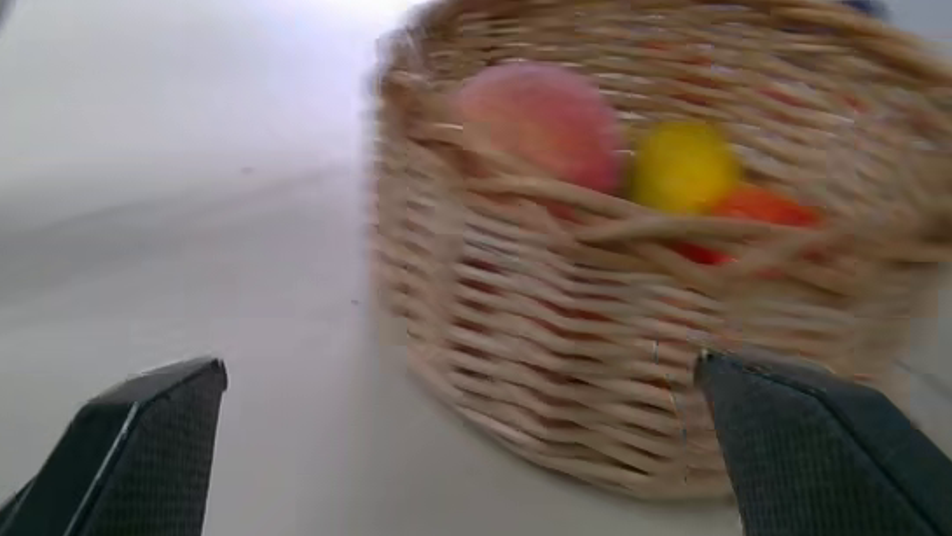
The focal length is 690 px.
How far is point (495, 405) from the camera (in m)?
0.213
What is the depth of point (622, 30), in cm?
30.0
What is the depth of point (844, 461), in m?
0.069
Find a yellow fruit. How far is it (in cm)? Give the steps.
Position in the image: (689, 170)
Edges: (634, 168), (739, 168)
Size in pixels = 739 - 634 = 105 px
Real size ≈ 4.1 cm
Depth = focal length × real size / size in pixels = 690 × 4.1 / 105 = 26.9 cm
